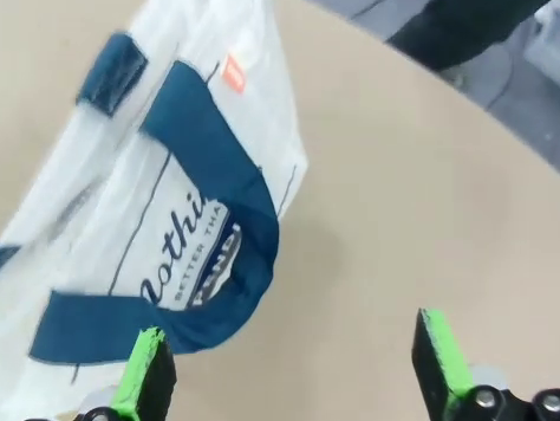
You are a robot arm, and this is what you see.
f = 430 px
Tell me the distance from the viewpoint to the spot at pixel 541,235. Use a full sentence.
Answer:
The image puts the spot at pixel 541,235 at a depth of 50.0 cm.
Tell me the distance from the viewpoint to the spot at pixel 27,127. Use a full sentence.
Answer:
The spot at pixel 27,127 lies at roughly 45.3 cm from the camera.
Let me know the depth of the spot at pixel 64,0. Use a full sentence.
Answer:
The distance from the camera to the spot at pixel 64,0 is 46.3 cm.
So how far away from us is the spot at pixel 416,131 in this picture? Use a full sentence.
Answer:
Seen from the camera, the spot at pixel 416,131 lies at a depth of 49.0 cm.
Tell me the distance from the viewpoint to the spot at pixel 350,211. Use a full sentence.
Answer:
The distance from the camera to the spot at pixel 350,211 is 48.0 cm.
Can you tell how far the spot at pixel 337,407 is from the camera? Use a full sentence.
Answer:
Along the camera's viewing axis, the spot at pixel 337,407 is 46.8 cm out.
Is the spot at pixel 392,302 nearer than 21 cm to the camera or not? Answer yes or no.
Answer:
no
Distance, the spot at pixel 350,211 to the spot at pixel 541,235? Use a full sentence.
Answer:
The Euclidean distance from the spot at pixel 350,211 to the spot at pixel 541,235 measures 27.3 cm.
